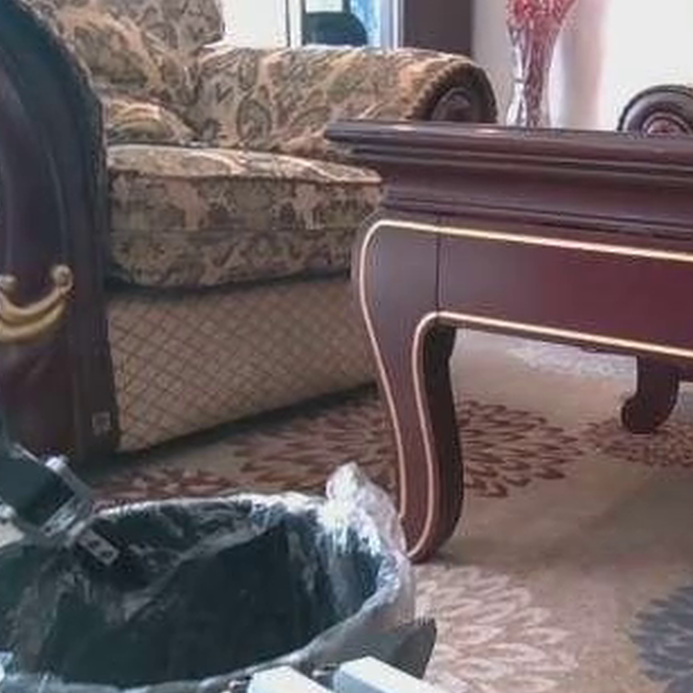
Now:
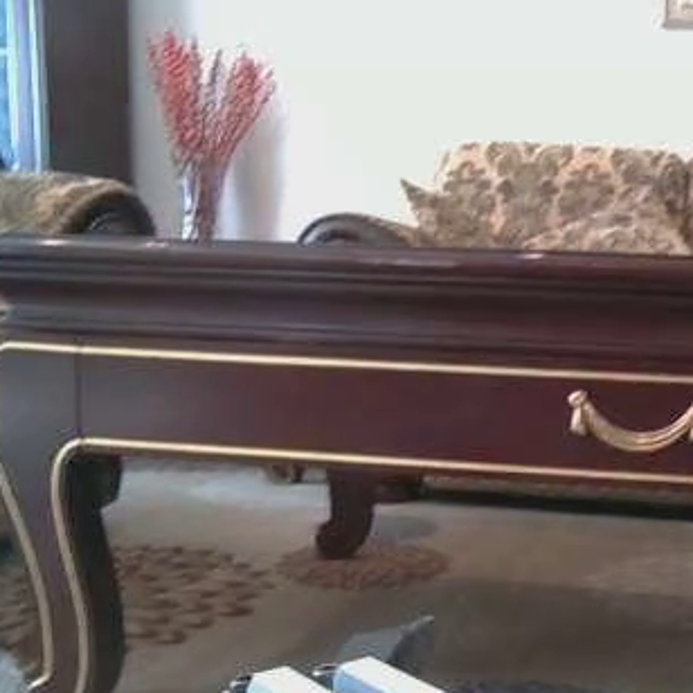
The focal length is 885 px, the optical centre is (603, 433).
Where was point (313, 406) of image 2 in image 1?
[646, 297]
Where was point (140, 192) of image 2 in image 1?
[481, 62]
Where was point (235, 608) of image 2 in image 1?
[548, 470]
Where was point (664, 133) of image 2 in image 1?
out of view
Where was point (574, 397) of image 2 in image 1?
out of view
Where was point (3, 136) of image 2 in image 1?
[367, 6]
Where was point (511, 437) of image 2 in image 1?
out of view
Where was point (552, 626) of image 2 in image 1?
out of view
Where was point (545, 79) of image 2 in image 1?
out of view
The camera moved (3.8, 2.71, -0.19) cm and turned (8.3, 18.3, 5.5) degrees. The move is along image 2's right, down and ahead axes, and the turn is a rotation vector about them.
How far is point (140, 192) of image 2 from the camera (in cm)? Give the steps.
In image 1: (481, 62)
Lens distortion: small
Without the rotation = (481, 62) rotated by (-8.3, -18.3, -5.5) degrees = (151, 203)
Disparity in x = 151 - 140 = 11 px
Pixels from centre = 151 - 603 = -452 px
Depth = (focal length * move right - pixels from centre * move ahead) / disparity = (885 * 3.8 - (-452) * (-0.19)) / 11 = (3363 - 85.88) / 11 = 3277.12 / 11 = 297.9 cm
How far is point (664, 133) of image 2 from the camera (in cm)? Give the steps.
In image 1: out of view, so can't triangulate
Depth ≈ 280.3 cm
